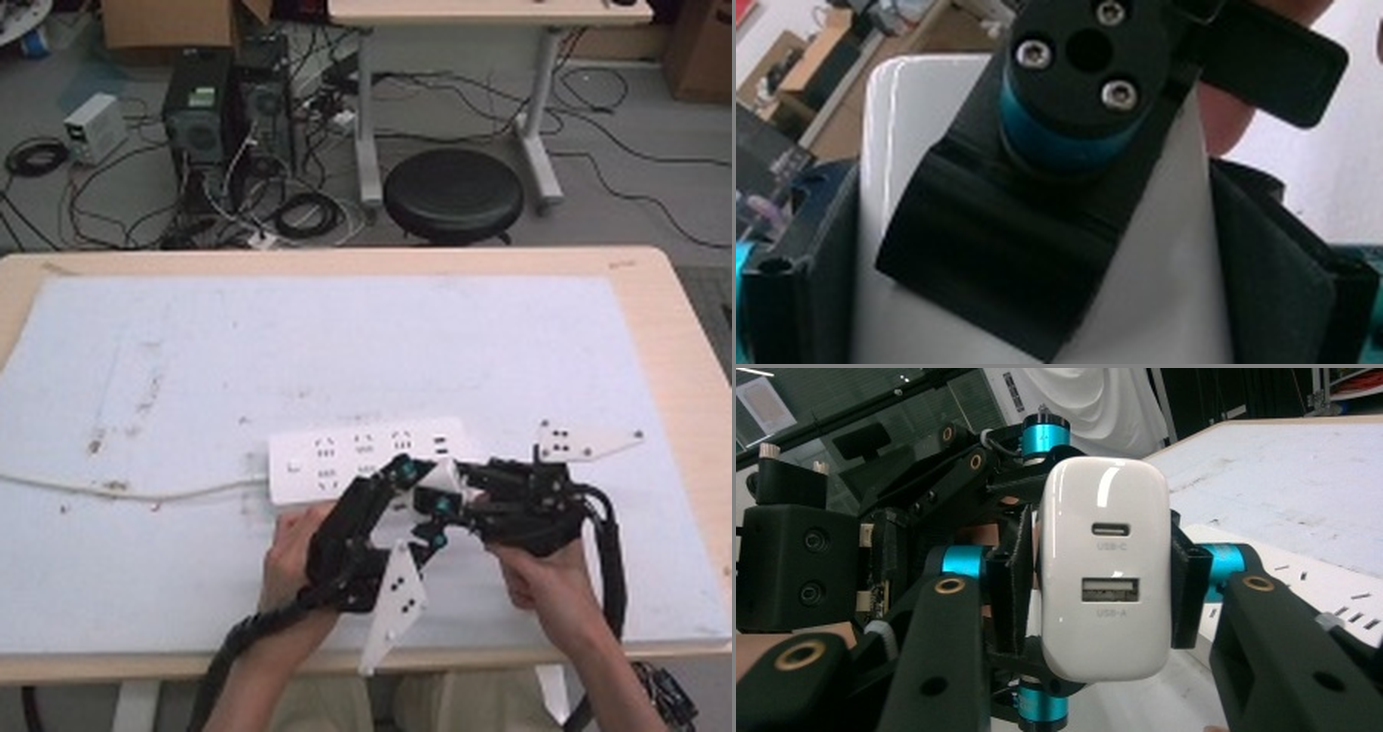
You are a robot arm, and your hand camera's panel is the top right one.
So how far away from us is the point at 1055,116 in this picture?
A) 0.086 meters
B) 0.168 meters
A) 0.086 meters
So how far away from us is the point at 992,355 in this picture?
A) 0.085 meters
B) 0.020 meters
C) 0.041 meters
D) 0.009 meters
A) 0.085 meters
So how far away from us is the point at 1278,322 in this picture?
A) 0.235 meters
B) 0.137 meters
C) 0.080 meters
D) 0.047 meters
C) 0.080 meters
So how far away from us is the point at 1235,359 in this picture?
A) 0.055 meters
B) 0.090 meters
B) 0.090 meters
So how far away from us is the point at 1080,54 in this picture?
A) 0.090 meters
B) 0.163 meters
A) 0.090 meters
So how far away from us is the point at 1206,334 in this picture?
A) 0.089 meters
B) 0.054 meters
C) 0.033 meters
A) 0.089 meters
